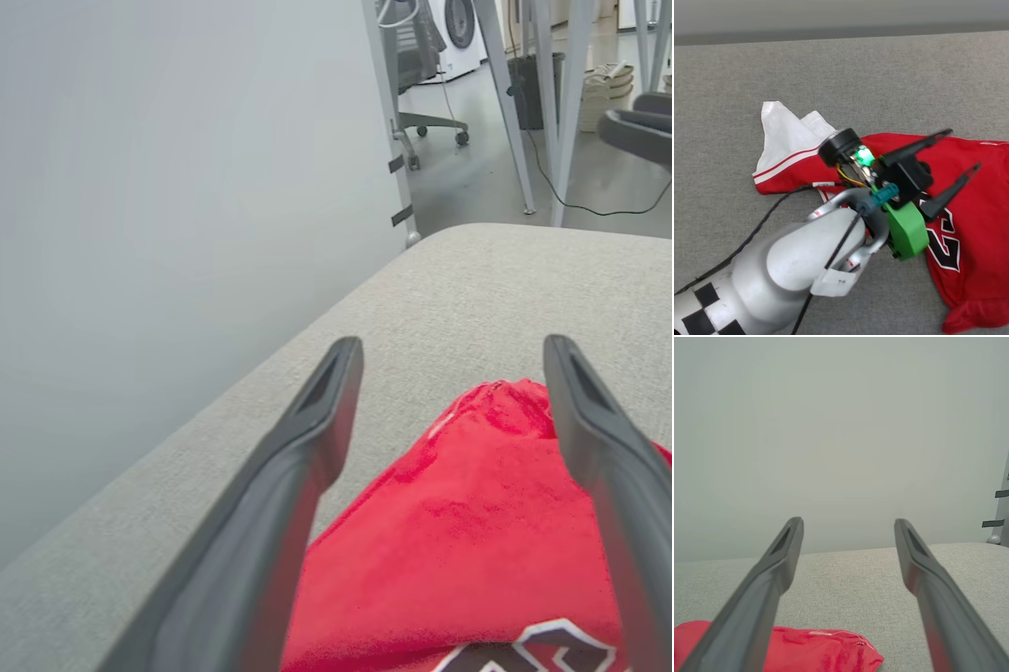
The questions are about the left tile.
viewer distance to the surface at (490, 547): 20.7 cm
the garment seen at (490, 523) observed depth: 21.7 cm
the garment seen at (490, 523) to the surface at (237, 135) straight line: 53.2 cm
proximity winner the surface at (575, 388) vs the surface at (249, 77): the surface at (575, 388)
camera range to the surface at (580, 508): 20.6 cm
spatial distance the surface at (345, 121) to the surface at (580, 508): 62.6 cm
